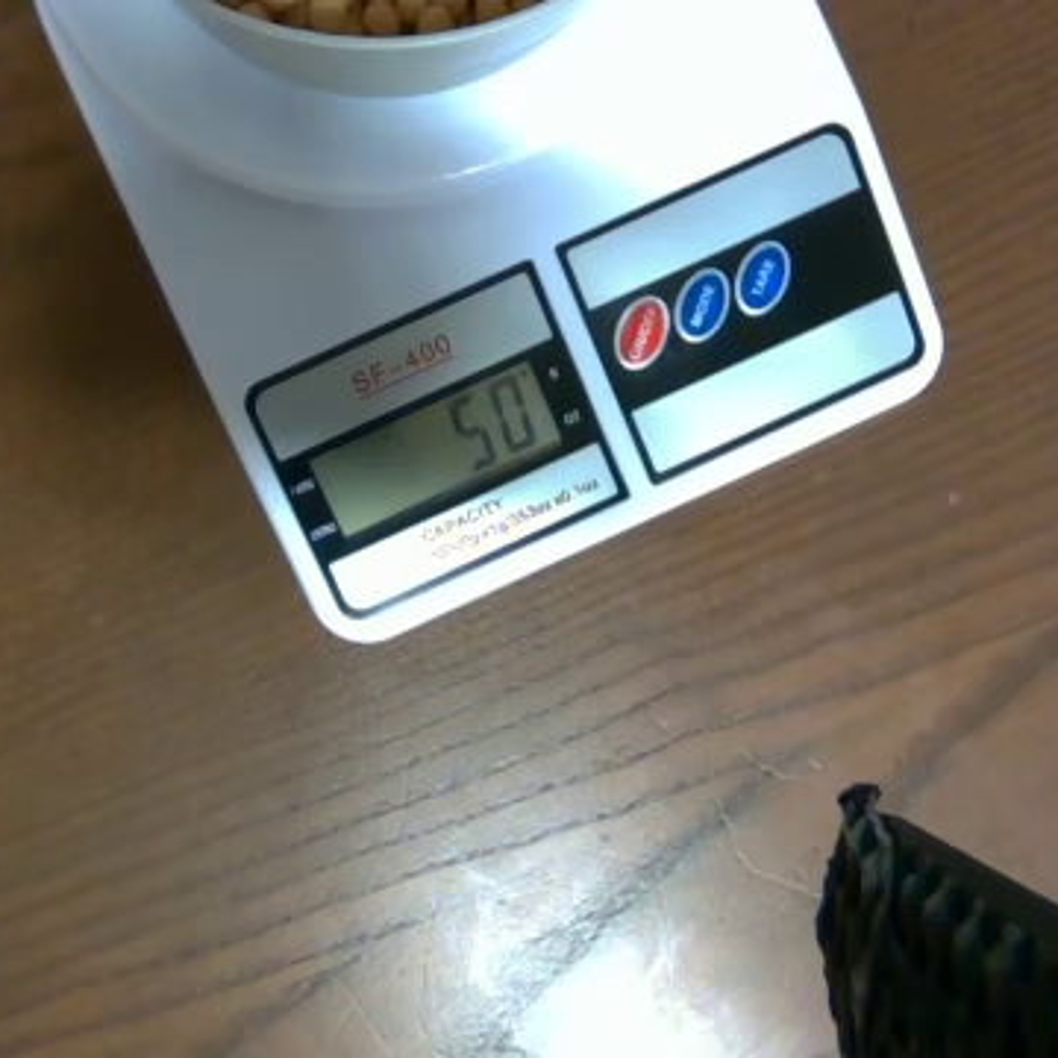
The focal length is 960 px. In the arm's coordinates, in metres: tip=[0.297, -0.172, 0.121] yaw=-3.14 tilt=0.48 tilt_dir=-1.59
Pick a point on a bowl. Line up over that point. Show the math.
Bowl: pixel (321, 60)
Where the gripper would land: (379, 686)
Gap right in the image ≈ -0.011 m
Gap up in the image ≈ 0.109 m
Image right, in the arm's axes = (cos(yaw), sin(yaw)) = (cos(-3.14), sin(-3.14)) = (-1.000, -0.002)
Image up, in the arm's axes = (-sin(yaw), cos(yaw)) = (0.002, -1.000)
Move = gap right · image right + gap up · image up = -0.011 · (-1.000, -0.002) + 0.109 · (0.002, -1.000) = (0.011, -0.109) m
New position = tip + move = (0.297, -0.172) + (0.011, -0.109) = (0.308, -0.281) m
Distance to move = √(0.011² + (-0.109)²) = 0.110 m
Lined up before the move (within 0.02 m)? 0.110 ≥ 0.02, so no
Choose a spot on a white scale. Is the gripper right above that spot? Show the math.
White scale: pixel (545, 283)
Where the gripper would land: (379, 686)
Gap right in the image ≈ 0.034 m
Gap up in the image ≈ 0.089 m
Image right, in the arm's axes = (cos(yaw), sin(yaw)) = (cos(-3.14), sin(-3.14)) = (-1.000, -0.002)
Image up, in the arm's axes = (-sin(yaw), cos(yaw)) = (0.002, -1.000)
Move = gap right · image right + gap up · image up = 0.034 · (-1.000, -0.002) + 0.089 · (0.002, -1.000) = (-0.034, -0.089) m
New position = tip + move = (0.297, -0.172) + (-0.034, -0.089) = (0.263, -0.261) m
Distance to move = √((-0.034)² + (-0.089)²) = 0.095 m
Lined up (within 0.02 m)? 0.095 ≥ 0.02, so no
